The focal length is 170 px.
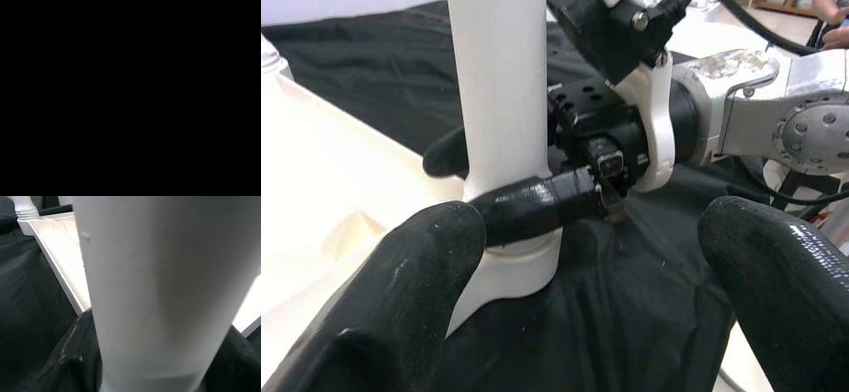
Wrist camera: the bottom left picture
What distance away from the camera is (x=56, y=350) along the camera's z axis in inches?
2.31

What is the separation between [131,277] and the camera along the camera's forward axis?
0.051 m

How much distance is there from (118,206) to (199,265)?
2.8 cm

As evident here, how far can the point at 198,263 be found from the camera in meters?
0.047

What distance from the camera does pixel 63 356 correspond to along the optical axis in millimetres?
56

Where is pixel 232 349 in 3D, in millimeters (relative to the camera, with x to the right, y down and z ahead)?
(37, 21, 59)

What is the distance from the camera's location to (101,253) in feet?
0.170

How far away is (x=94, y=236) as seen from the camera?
2.00 inches

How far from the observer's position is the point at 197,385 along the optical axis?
0.061 meters

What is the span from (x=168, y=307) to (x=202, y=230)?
0.025 metres

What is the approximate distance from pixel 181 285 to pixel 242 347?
34mm

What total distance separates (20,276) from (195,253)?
0.267 meters

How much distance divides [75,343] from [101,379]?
19 millimetres

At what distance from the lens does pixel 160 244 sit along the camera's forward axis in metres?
0.045

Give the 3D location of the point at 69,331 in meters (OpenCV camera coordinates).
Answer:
(-0.024, 0.015, 0.064)

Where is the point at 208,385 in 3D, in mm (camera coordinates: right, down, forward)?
(29, 34, 60)

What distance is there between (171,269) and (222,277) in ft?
0.053

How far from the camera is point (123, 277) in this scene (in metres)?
0.052
